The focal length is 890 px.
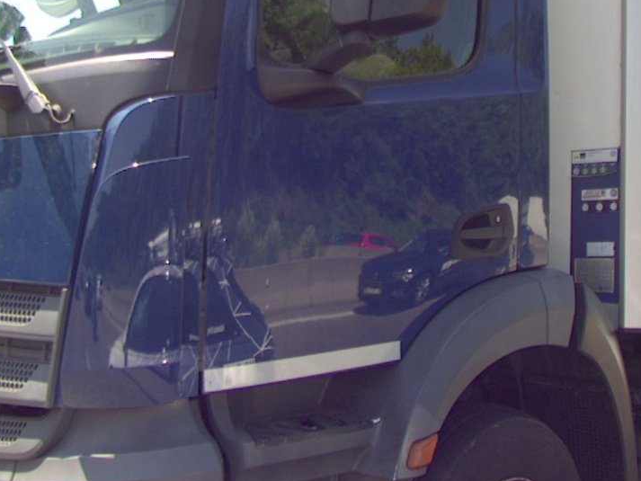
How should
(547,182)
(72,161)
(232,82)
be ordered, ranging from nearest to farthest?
(232,82)
(72,161)
(547,182)

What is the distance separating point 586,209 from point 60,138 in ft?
6.64

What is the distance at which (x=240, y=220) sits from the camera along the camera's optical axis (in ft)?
6.97

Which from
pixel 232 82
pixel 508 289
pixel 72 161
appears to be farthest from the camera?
pixel 508 289

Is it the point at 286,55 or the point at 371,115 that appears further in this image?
the point at 371,115

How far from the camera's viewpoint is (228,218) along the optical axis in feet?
6.89

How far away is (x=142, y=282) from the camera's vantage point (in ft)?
6.68

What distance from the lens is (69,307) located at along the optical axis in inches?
90.2

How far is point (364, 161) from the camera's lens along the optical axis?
2.36 meters

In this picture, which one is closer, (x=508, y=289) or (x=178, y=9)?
(x=178, y=9)

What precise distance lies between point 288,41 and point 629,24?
164 cm

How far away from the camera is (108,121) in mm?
2266

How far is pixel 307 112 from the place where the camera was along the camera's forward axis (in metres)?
2.24

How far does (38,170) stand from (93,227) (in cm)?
30

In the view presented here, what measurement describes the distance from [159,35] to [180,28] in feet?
0.19

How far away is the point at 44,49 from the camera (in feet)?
8.17

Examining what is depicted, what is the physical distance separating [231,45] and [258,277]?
0.54 metres

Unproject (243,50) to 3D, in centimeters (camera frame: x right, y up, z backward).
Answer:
(-18, 43, -212)

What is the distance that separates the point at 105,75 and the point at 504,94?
4.00 ft

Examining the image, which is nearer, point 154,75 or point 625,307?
point 154,75

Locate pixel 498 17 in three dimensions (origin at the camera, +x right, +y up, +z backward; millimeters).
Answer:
(551, 665, -2792)

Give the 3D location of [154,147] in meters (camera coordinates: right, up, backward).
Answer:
(-0.40, 0.22, -2.14)

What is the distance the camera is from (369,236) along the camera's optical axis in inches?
92.7
